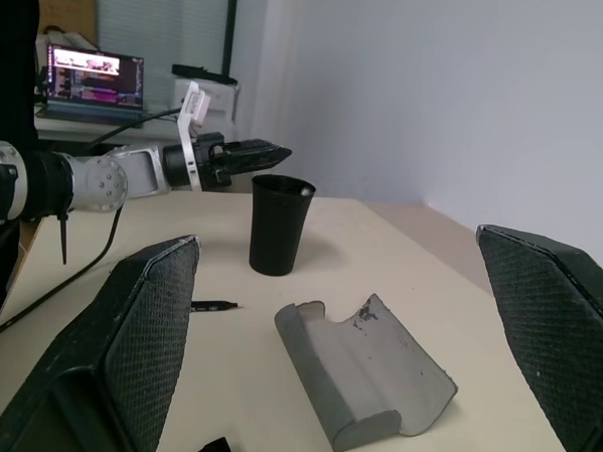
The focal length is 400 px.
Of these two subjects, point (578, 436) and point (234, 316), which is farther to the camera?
point (234, 316)

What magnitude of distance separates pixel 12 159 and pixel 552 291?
15.14 inches

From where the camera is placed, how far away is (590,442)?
0.07 metres

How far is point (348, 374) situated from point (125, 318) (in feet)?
1.07

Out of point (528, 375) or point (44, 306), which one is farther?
point (44, 306)

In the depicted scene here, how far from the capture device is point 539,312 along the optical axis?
0.08m

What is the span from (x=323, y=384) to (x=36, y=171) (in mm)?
300

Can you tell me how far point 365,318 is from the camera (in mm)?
424

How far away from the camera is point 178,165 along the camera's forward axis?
443 mm

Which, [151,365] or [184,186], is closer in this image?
[151,365]

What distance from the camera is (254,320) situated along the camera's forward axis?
1.351ft

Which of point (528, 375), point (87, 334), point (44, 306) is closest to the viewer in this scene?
point (87, 334)

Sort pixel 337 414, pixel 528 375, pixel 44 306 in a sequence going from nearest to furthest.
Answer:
1. pixel 528 375
2. pixel 337 414
3. pixel 44 306

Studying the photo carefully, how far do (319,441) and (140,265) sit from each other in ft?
0.88

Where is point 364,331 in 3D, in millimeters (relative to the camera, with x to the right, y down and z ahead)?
(67, 109, 416)

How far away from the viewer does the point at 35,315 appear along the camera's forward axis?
0.36m

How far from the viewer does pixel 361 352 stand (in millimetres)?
391

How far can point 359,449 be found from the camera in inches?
11.40

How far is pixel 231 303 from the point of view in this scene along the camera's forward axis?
1.403 ft

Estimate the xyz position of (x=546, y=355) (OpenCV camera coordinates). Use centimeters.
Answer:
(4.6, 2.5, 7.5)

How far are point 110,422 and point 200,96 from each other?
16.92 inches

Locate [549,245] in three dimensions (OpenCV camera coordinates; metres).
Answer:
(0.048, 0.004, 0.077)

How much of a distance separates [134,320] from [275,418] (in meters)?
0.27
